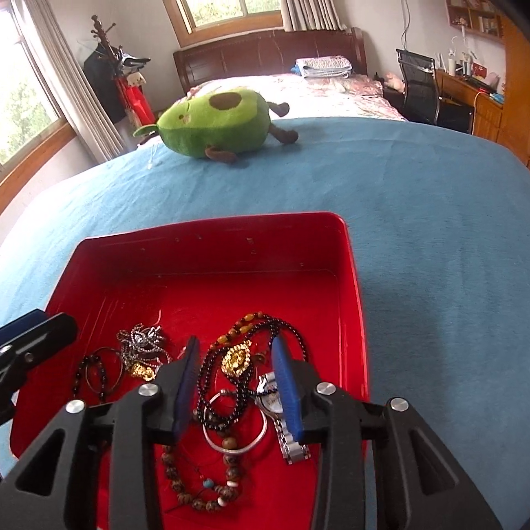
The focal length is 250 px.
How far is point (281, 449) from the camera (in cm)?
13.6
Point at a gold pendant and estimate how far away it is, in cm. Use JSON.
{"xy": [235, 363], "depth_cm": 17.8}
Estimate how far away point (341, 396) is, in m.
0.072
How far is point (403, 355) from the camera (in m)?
0.151
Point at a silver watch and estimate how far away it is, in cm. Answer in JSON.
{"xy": [293, 451], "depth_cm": 12.3}
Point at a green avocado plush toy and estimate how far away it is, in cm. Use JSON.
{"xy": [219, 126], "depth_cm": 31.1}
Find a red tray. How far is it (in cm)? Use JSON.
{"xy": [207, 273], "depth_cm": 23.5}
